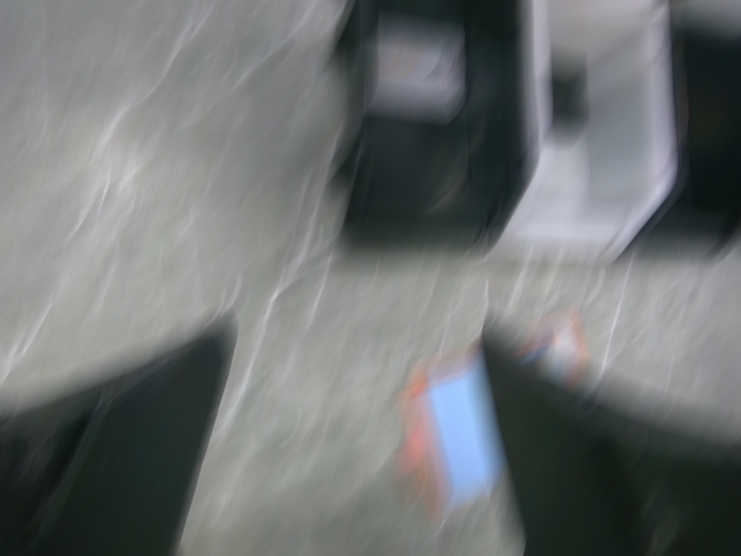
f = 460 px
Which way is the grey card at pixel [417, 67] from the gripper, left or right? Right.
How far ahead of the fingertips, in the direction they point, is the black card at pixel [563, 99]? 29.9cm.
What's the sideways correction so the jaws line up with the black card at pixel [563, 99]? 16.6cm to the right.
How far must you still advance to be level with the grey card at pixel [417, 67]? 27.5cm.
